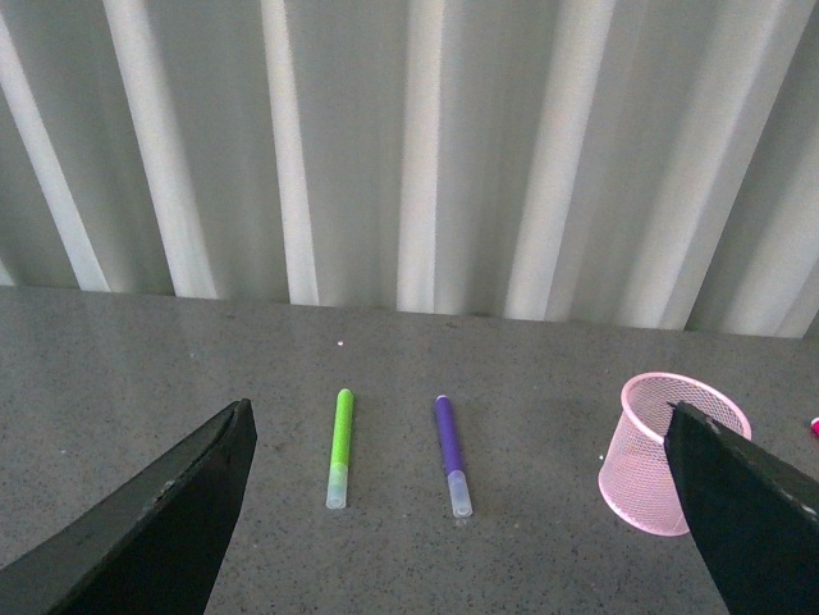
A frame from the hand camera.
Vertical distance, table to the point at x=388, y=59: 30.0 cm.
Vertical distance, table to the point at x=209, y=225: 10.1 cm.
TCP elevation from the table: 27.7 cm.
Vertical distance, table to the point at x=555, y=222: 14.0 cm.
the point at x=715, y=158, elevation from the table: 22.3 cm.
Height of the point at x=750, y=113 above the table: 27.0 cm.
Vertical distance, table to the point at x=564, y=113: 26.0 cm.
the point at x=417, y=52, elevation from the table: 30.9 cm.
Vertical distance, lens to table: 34.8 cm.
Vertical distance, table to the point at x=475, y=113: 25.3 cm.
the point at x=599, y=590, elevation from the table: 0.0 cm.
